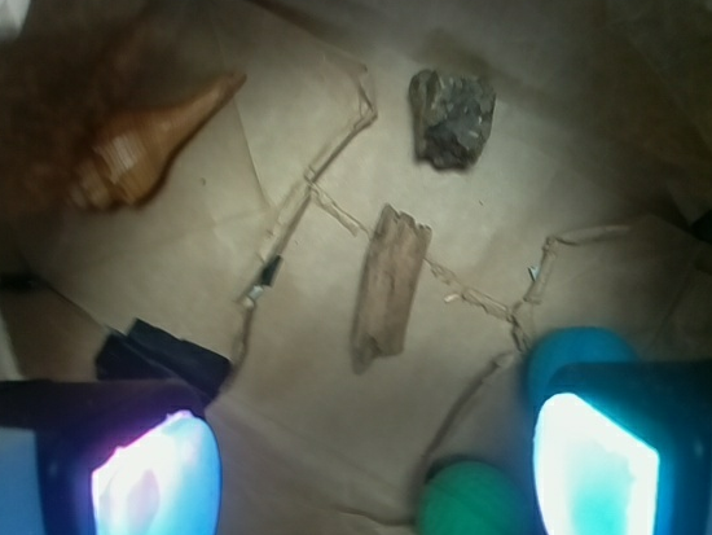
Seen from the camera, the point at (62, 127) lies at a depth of 173 mm.
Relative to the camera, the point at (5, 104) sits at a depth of 143 mm.
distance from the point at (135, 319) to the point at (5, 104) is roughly 97 mm
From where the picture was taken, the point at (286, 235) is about 180 mm away.
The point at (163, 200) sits 182 mm from the camera.
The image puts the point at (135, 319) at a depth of 184 mm.
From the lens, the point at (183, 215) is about 182 mm away.
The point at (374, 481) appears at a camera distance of 184 mm.
